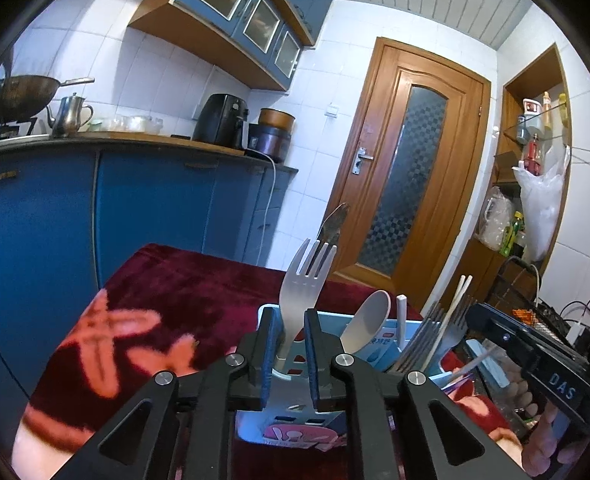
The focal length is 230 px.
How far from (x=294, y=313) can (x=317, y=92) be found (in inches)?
62.85

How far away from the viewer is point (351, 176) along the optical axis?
1.396 m

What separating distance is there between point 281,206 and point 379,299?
1419mm

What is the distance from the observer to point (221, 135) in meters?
0.988

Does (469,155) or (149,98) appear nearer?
(149,98)

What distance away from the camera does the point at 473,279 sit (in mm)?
923

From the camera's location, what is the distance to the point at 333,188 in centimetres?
144.6

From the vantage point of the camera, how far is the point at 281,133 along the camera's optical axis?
1.280m

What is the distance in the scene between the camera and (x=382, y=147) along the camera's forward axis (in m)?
1.298

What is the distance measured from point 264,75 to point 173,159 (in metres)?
0.952

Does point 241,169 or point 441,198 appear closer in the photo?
point 241,169

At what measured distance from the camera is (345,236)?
58.46 inches

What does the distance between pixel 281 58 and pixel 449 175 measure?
125.7cm

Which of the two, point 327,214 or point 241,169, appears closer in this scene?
point 241,169

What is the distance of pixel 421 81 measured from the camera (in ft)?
3.611

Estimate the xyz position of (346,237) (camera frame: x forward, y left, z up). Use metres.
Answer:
(1.483, -0.334, 0.017)

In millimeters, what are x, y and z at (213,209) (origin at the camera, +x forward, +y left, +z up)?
(862, 315, 122)
